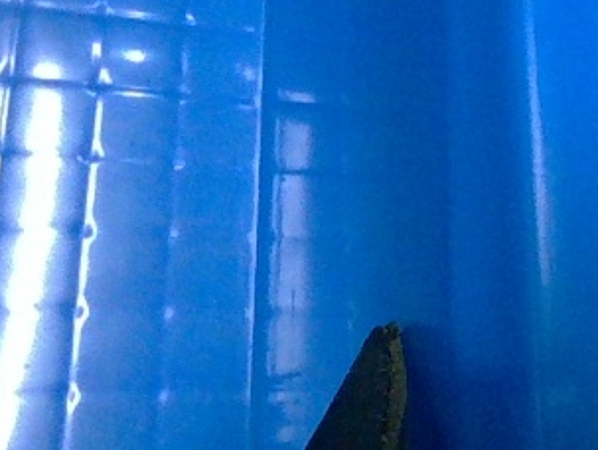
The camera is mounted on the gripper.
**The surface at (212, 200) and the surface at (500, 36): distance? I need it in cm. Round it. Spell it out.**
Sixteen centimetres.

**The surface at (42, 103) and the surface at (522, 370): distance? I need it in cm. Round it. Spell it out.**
Nineteen centimetres.

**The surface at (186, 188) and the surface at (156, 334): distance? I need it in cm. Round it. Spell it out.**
Four centimetres.

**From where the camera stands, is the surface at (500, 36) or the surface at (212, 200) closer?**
The surface at (500, 36).

